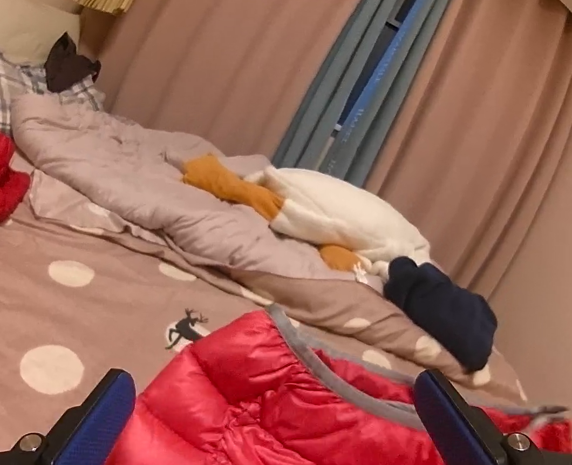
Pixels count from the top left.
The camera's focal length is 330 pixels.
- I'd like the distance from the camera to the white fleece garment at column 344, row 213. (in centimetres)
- 76.5cm.
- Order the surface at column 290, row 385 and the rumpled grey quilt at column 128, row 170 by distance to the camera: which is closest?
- The surface at column 290, row 385.
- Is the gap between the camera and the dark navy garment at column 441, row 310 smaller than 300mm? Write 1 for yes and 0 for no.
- 0
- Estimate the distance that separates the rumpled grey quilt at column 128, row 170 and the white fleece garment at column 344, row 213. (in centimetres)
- 51.4cm.
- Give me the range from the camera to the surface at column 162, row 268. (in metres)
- 0.507m.
